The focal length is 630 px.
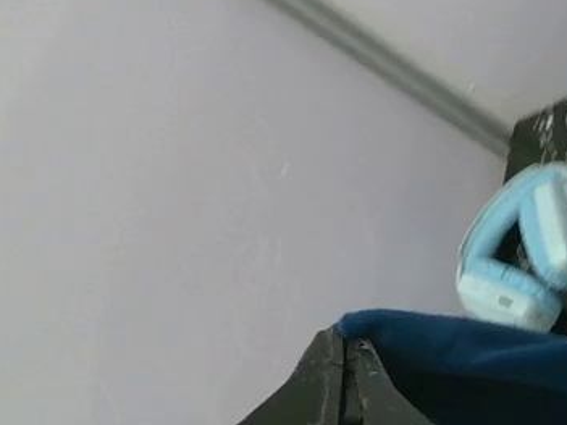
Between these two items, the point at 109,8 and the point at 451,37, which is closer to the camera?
the point at 109,8

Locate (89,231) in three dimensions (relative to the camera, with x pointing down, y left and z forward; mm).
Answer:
(19, 178, 612)

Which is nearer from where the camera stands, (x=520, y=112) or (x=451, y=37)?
(x=451, y=37)

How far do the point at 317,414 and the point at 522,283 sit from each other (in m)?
0.53

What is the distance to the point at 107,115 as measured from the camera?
2.123 feet

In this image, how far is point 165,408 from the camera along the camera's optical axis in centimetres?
59.9

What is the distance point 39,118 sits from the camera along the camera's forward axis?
62.0 cm

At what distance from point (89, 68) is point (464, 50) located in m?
0.42

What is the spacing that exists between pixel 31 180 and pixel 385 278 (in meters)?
0.38

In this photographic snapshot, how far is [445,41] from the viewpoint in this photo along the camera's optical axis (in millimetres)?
749

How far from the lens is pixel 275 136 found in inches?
28.29

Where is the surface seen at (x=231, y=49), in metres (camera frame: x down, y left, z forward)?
(-0.177, 0.054, 0.721)

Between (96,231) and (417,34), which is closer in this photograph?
(96,231)

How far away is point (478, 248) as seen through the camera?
72.8 centimetres

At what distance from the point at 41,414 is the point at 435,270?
0.46 meters

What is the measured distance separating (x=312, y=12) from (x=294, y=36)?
34mm

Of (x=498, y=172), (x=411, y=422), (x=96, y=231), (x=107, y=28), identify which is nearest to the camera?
(x=411, y=422)

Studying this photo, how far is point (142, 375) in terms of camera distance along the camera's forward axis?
599 millimetres

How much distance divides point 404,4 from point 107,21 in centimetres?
31.6

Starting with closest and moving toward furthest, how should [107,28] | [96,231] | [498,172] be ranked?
[96,231] → [107,28] → [498,172]

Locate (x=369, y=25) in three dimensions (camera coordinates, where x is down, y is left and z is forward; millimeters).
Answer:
(-222, -103, 766)

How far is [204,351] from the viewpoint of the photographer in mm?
628

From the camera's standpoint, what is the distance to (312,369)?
0.386 ft
